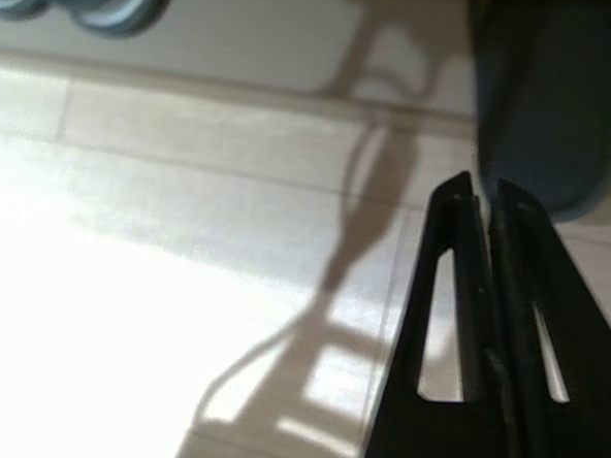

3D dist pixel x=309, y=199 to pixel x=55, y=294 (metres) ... 0.229
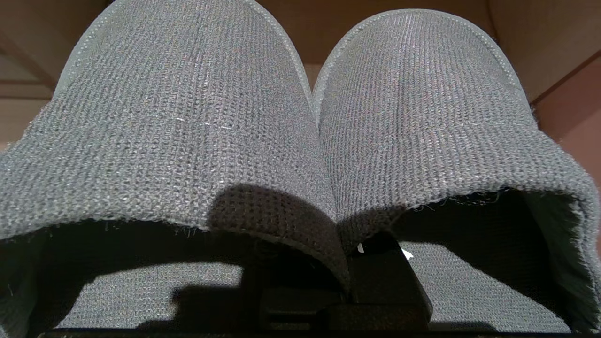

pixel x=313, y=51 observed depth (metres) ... 0.731
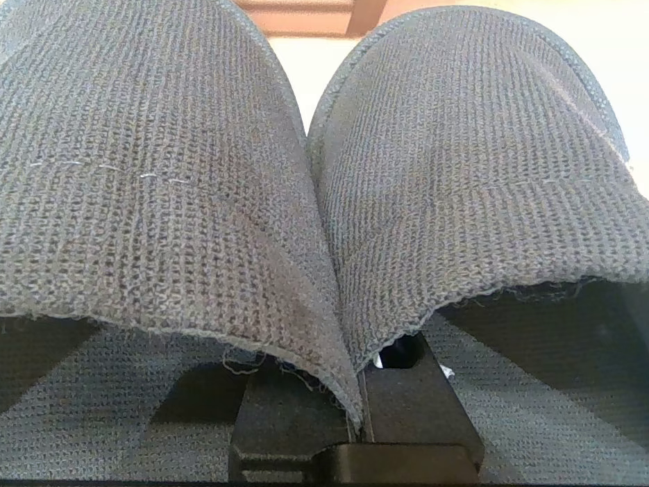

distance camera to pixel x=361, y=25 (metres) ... 0.566
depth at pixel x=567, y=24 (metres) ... 0.610
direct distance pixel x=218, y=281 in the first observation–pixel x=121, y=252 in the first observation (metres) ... 0.088
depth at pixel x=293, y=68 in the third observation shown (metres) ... 0.577
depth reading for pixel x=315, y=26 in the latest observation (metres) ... 0.575
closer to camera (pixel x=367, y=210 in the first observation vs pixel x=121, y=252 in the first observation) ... pixel x=367, y=210 in the first observation
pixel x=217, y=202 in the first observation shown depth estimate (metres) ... 0.526
